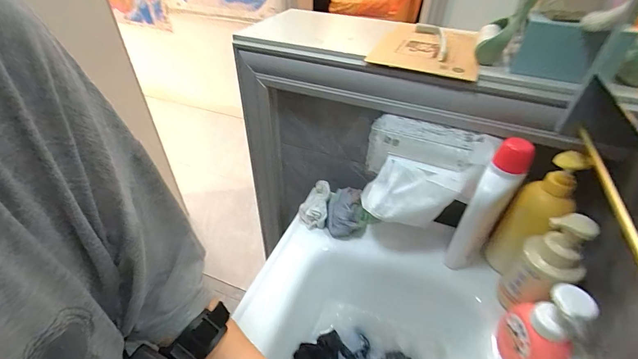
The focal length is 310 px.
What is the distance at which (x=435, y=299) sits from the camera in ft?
1.885

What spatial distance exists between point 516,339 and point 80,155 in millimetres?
543

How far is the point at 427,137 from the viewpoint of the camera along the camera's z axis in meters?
0.531

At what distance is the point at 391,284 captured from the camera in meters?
0.609

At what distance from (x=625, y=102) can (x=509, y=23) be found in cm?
19.3

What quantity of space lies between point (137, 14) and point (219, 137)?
37.32 inches

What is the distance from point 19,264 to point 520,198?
58.0cm

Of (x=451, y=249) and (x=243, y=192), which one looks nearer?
(x=451, y=249)

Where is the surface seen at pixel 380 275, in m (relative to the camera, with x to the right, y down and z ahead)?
(0.122, 0.191, 0.615)

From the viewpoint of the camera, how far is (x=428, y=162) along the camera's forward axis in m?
0.541

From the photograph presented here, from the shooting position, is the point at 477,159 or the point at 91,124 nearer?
the point at 91,124

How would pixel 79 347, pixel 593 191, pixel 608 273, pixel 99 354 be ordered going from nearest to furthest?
pixel 79 347 < pixel 99 354 < pixel 608 273 < pixel 593 191

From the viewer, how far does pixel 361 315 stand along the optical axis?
2.040ft

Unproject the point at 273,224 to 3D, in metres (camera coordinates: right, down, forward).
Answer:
(-0.139, 0.139, 0.951)

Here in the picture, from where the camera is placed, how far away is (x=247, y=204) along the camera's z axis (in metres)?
1.802

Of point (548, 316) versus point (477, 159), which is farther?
point (477, 159)

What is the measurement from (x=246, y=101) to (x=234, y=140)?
1.717 metres

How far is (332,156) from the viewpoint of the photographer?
0.747m

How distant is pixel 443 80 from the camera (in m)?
0.499

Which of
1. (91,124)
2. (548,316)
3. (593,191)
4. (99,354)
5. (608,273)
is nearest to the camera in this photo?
(91,124)

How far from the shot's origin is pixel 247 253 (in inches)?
66.68

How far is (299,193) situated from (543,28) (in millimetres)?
617

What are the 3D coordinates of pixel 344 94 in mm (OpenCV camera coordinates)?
(48, -160, 586)
